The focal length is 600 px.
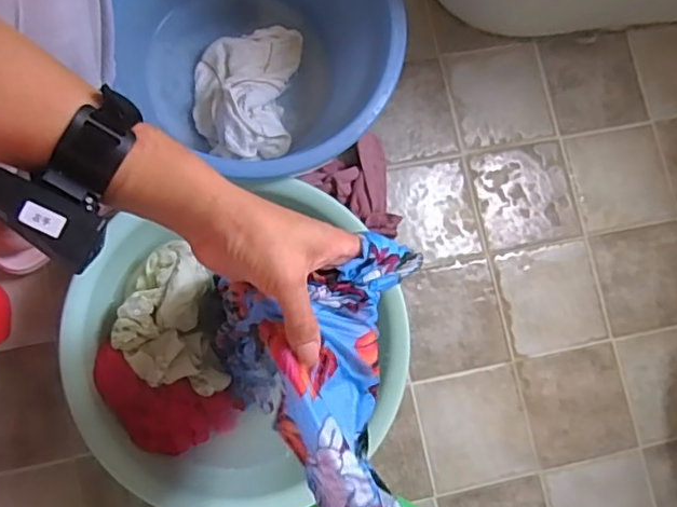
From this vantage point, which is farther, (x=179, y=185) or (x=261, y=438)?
(x=261, y=438)

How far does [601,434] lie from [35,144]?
0.852 m

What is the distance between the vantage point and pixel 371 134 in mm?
862

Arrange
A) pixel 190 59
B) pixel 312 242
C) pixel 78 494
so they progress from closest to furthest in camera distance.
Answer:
pixel 312 242 < pixel 78 494 < pixel 190 59

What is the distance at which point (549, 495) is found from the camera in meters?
0.880

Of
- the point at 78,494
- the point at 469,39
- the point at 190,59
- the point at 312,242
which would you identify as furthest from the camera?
the point at 469,39

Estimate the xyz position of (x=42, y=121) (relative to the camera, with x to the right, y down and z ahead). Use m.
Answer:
(-0.161, -0.072, 0.306)

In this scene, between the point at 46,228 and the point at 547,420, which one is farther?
the point at 547,420

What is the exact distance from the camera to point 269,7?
0.823 meters

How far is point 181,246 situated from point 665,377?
2.332ft

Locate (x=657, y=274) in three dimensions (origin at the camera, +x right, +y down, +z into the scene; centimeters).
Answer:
(45.6, 2.9, 96.0)

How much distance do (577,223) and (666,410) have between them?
289 millimetres

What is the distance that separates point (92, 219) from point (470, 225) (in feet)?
2.208

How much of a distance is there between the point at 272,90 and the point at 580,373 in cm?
58.6

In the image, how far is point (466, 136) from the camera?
0.920 meters

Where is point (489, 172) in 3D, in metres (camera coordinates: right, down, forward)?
(0.217, -0.121, 0.927)

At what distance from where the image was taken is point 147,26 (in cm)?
78.0

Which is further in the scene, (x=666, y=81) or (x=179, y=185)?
(x=666, y=81)

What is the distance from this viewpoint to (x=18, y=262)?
69.6 centimetres

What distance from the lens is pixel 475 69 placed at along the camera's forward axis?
0.932 meters

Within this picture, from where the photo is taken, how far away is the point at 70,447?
725 millimetres

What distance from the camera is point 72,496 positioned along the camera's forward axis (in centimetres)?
72.4

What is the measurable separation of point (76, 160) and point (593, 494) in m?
0.839
